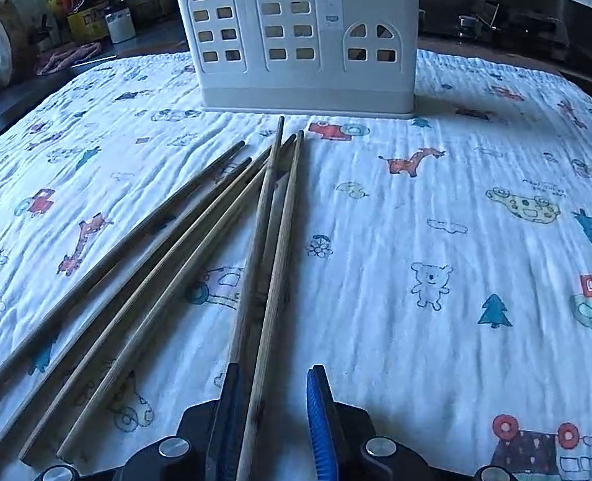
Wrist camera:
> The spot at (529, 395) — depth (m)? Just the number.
0.123
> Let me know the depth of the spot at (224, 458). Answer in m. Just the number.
0.072
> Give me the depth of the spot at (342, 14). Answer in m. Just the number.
0.245
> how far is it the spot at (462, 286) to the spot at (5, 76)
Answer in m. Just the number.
1.082
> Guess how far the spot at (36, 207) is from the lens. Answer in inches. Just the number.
9.8
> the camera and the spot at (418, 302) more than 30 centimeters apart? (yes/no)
No.
